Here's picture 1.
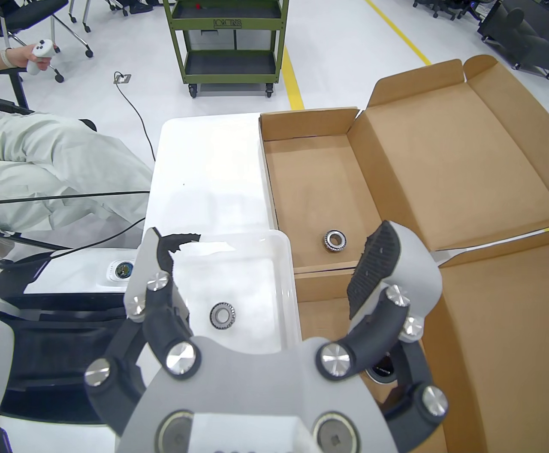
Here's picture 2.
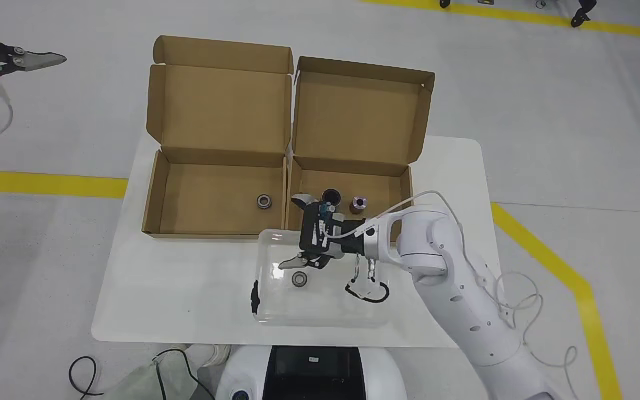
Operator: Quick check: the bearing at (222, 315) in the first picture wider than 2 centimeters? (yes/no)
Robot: yes
